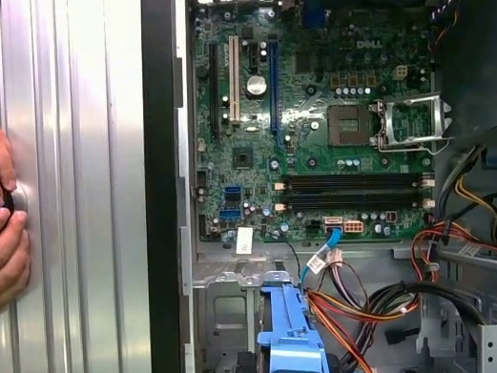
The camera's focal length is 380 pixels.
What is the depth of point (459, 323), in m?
0.346
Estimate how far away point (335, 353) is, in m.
0.408
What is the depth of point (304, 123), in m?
0.387
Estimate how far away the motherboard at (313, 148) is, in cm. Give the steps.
Real size: about 22.5 cm
Endpoints: (313, 17), (314, 239)
Apparent size = sqrt((314 - 313)^2 + (239 - 17)^2) = 222 px
Depth = focal length * real size / apparent size = 380 * 22.5 / 222 = 38.5 cm
